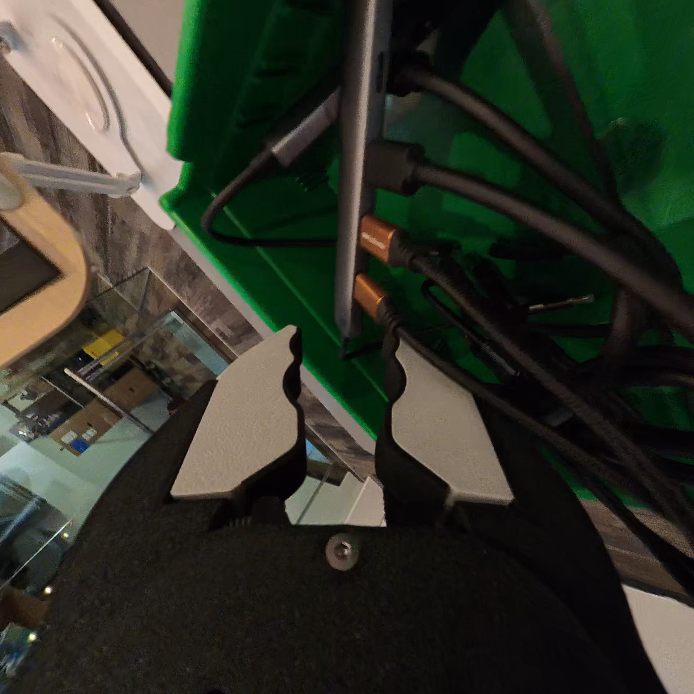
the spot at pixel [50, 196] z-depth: 2375 mm
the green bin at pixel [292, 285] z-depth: 174 mm
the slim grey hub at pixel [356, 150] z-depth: 91 mm
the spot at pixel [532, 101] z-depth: 124 mm
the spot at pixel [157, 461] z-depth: 67 mm
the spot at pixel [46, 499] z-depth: 4312 mm
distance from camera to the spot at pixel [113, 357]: 4240 mm
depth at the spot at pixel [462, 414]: 82 mm
